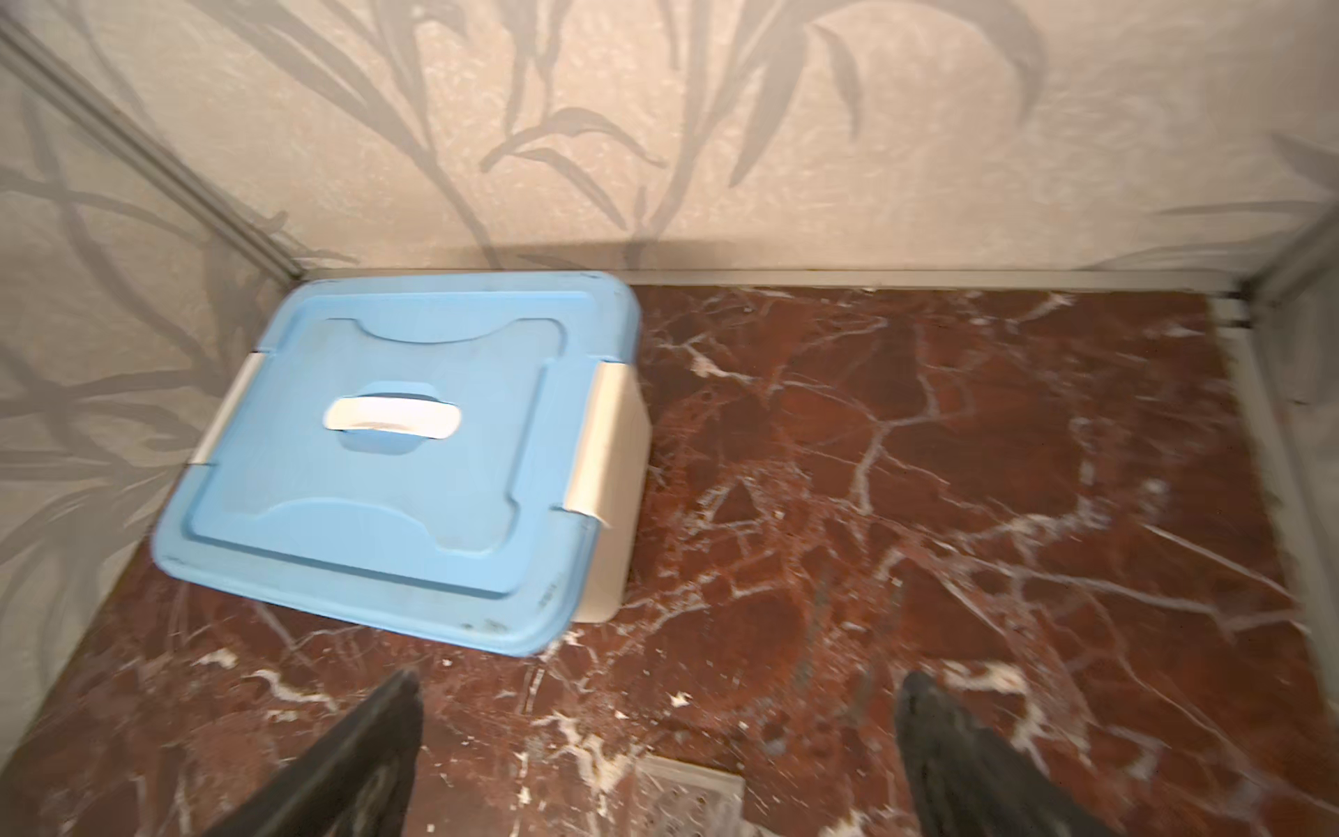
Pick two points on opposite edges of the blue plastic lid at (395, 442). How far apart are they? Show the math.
Actual span ≈ 24.1 cm
Endpoints: (358, 621), (430, 276)
Span in pixels = √((430 - 358)² + (621 - 276)²) = 352 px
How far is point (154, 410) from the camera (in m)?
0.642
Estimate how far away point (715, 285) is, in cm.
55.7
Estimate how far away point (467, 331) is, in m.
0.350
